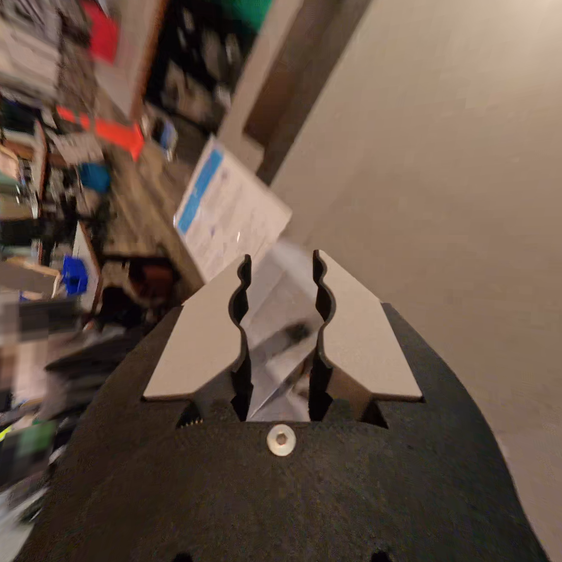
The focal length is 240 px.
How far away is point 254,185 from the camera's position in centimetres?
40.9

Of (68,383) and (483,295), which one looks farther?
(68,383)

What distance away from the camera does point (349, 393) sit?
6.7 cm

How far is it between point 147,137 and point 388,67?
127.54 inches

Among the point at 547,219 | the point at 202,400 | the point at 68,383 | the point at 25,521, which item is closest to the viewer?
the point at 202,400

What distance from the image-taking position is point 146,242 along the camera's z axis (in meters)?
2.75

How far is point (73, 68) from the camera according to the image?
370.8cm

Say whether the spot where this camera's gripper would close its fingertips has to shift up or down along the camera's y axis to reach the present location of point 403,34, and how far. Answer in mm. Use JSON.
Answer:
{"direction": "up", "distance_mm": 261}

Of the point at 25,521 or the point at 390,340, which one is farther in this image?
the point at 25,521

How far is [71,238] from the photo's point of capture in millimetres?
3241

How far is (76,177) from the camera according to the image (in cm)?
426.0

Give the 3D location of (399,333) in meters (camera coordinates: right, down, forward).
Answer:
(0.041, 0.018, 0.081)

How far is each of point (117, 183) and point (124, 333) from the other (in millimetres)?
2593

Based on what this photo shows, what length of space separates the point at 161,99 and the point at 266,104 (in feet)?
4.25

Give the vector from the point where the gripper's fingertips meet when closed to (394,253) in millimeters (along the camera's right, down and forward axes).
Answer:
(131, -16, 119)

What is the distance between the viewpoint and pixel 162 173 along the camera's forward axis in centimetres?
245.8

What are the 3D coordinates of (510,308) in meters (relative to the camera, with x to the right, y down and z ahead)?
(0.206, 0.024, 0.212)

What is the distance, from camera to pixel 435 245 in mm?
247

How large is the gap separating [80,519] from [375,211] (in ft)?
1.02

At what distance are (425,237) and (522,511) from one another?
0.25 meters

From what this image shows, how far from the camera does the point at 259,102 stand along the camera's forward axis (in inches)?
15.83

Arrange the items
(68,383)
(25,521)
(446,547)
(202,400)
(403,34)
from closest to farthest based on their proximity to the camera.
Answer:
(446,547)
(202,400)
(403,34)
(68,383)
(25,521)

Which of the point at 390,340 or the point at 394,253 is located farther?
the point at 394,253

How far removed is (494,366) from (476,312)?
0.05 m

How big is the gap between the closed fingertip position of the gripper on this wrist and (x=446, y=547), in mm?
132

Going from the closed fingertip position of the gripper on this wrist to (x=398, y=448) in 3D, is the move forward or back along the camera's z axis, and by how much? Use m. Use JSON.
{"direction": "back", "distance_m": 0.103}

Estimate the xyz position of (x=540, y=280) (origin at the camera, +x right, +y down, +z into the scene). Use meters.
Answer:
(0.220, 0.000, 0.200)
